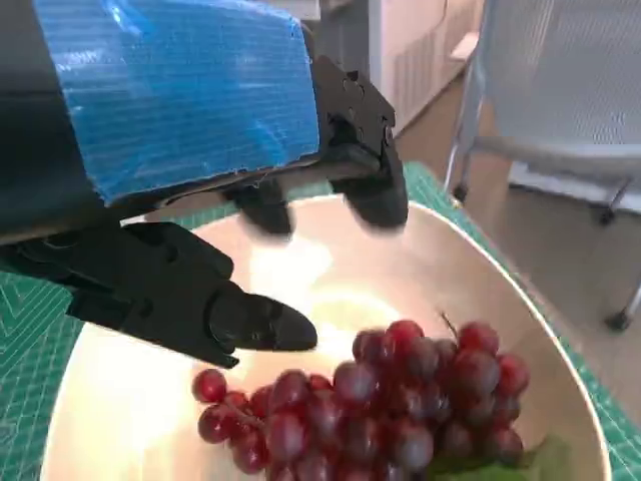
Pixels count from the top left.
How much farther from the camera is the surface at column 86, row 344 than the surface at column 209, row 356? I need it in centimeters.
11.3 cm.
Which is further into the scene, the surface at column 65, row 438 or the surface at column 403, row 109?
The surface at column 403, row 109.
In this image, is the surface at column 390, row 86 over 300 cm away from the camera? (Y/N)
N.
